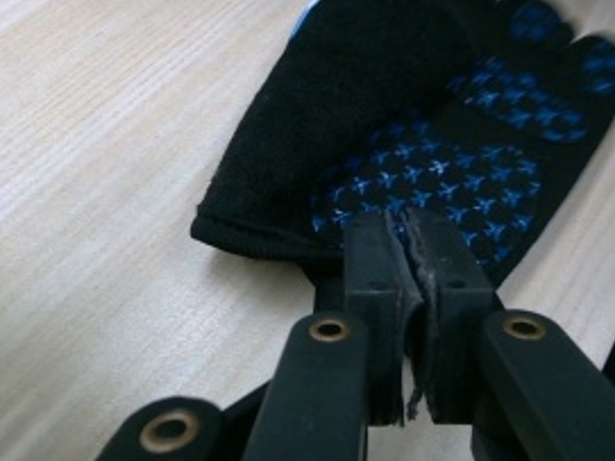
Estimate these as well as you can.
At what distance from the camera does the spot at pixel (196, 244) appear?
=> About 12.5 cm
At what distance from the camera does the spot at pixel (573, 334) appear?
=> About 11.3 cm
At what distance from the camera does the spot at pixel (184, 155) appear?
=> About 13.6 cm
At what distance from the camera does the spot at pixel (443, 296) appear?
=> About 6.6 cm
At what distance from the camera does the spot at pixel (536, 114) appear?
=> About 13.1 cm
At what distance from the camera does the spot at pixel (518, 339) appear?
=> About 6.1 cm
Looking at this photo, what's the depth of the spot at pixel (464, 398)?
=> About 7.0 cm
